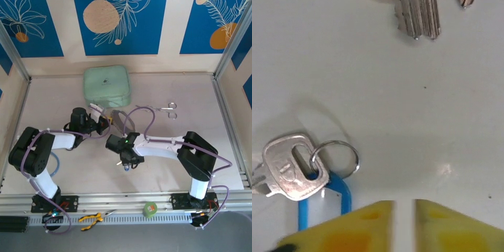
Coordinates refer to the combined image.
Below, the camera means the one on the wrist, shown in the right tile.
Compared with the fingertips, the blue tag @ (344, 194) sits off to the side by 0.024 metres to the left.
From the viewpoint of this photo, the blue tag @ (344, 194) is 0.113 metres away.
